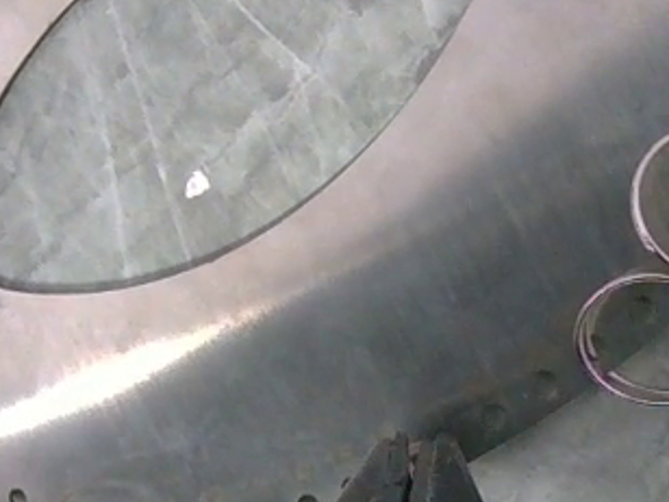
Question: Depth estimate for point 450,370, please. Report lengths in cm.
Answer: roughly 15.2 centimeters

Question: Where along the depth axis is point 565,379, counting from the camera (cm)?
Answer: roughly 14.4 centimeters

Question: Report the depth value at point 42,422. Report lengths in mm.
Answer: roughly 186 millimeters

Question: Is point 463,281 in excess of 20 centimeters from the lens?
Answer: no

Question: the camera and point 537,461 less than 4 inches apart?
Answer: no

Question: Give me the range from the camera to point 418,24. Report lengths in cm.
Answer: roughly 15.0 centimeters

